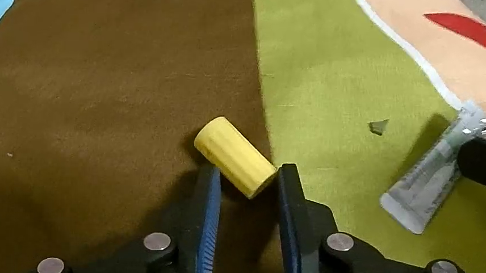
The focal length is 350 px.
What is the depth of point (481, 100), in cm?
16.0
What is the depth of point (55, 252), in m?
0.09
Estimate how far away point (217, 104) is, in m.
0.14
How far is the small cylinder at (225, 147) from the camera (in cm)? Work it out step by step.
Real size ~ 3.0 cm
Edges: (203, 126), (265, 187)
Apparent size = sqrt((265 - 203)**2 + (187 - 126)**2) = 87 px
Distance from the camera = focal length * real size / apparent size = 350 * 3.0 / 87 = 12.1 cm
